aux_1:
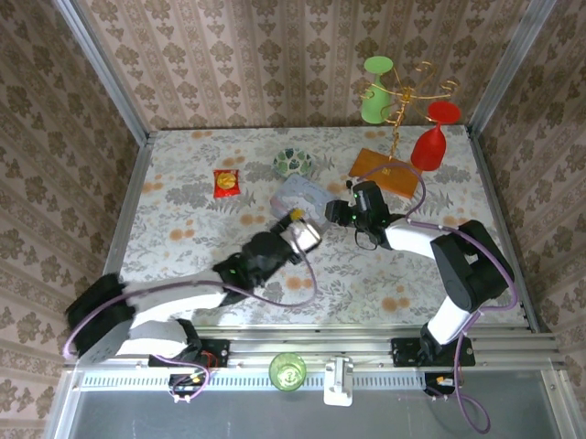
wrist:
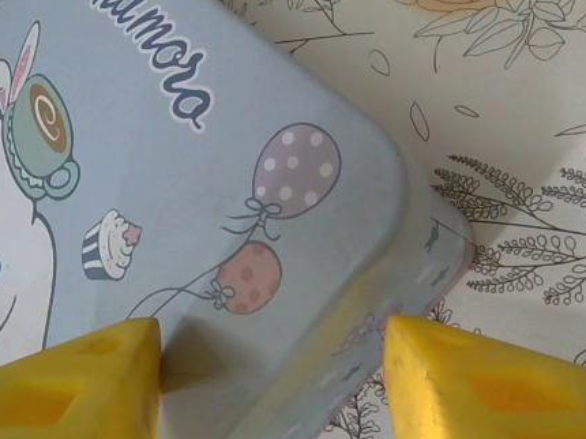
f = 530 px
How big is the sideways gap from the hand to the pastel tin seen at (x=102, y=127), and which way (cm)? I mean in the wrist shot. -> The horizontal offset in the image from the tool tip to the pastel tin seen at (x=102, y=127) is 3.7 cm left.
